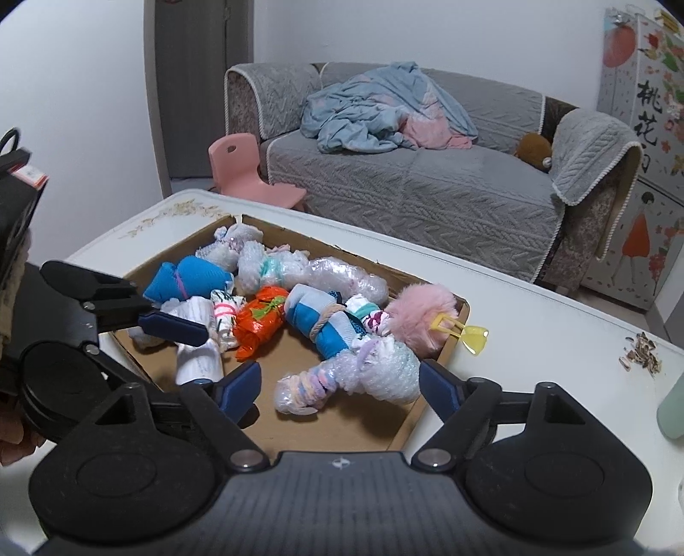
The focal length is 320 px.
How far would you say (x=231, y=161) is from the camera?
109.1cm

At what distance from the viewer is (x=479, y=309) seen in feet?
1.149

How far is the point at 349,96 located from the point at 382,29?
1.895ft

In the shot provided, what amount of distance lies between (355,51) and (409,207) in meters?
1.083

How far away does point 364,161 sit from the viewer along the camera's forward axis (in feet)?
3.571

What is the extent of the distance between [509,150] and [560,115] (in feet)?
1.108

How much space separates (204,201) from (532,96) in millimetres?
1482

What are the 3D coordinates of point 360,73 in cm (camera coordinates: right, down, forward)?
(10.8, -113.1, 137.9)

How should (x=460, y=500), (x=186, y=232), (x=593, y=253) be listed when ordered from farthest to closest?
1. (x=593, y=253)
2. (x=186, y=232)
3. (x=460, y=500)

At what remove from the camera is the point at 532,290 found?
382 millimetres

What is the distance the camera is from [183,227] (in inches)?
19.31

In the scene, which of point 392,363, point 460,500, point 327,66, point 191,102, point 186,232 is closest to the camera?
point 460,500

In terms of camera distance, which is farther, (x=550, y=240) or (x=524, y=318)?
(x=550, y=240)

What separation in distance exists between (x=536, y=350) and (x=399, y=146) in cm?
106.6

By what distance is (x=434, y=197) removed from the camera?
1.033 metres

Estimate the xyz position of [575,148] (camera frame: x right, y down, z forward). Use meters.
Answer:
(0.785, -0.472, 0.760)

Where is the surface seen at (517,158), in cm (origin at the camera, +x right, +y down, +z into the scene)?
(80.4, -59.8, 118.5)

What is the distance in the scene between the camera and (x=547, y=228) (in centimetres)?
89.7

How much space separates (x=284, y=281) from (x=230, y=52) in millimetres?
2029

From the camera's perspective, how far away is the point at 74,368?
0.099 meters

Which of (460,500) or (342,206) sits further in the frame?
(342,206)

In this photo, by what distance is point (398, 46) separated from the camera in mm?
1291

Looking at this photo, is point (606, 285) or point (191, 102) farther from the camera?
point (191, 102)
